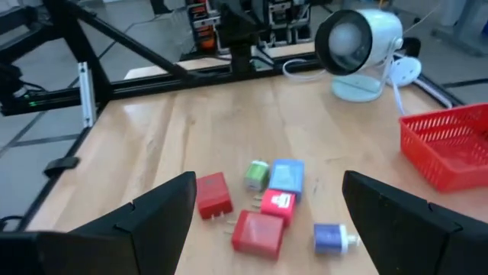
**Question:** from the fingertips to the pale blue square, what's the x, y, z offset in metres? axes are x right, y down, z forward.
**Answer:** (0.048, 0.034, 0.232)

